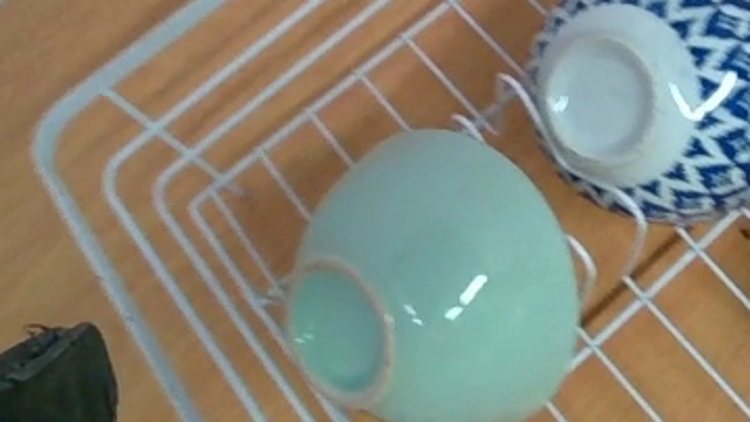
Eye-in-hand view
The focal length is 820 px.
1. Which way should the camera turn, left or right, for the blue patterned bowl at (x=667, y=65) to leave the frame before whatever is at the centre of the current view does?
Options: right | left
left
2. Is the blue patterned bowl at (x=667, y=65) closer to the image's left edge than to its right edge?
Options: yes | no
no
